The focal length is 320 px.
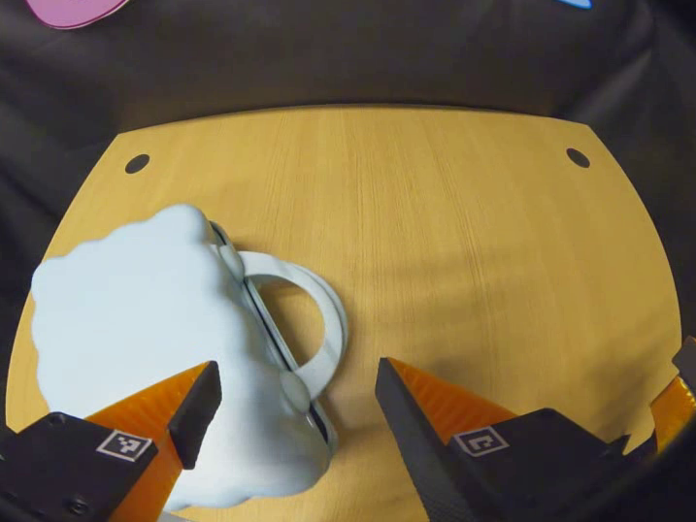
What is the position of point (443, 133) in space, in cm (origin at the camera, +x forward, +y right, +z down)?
(48.2, 17.4, -24.5)

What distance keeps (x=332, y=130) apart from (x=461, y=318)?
15.51 inches

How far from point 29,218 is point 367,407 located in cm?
104.5

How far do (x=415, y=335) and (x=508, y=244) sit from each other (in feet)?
0.612

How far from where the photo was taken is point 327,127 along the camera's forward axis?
0.495 metres

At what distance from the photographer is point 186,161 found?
0.467 m

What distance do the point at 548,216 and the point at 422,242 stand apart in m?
0.220

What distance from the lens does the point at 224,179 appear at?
439 millimetres

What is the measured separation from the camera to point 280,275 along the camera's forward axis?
0.287 meters

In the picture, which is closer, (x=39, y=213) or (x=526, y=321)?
(x=526, y=321)

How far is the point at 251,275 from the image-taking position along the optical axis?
0.914 feet

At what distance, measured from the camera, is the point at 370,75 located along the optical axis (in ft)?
1.497

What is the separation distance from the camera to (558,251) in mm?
368

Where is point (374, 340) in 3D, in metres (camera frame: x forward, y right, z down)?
(0.319, 0.030, 0.095)

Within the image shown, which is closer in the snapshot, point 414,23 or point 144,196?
point 414,23

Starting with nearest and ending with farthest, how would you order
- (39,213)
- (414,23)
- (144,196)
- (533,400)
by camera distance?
1. (533,400)
2. (414,23)
3. (144,196)
4. (39,213)

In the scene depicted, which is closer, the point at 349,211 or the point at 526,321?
the point at 526,321

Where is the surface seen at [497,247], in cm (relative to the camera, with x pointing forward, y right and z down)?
(37.1, 19.5, -1.6)

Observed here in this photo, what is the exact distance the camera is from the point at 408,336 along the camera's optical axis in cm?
32.0

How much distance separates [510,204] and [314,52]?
0.413 meters

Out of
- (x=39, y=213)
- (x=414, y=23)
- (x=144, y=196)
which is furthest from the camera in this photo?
(x=39, y=213)

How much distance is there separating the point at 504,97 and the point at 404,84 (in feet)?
0.693

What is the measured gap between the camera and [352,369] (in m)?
0.304
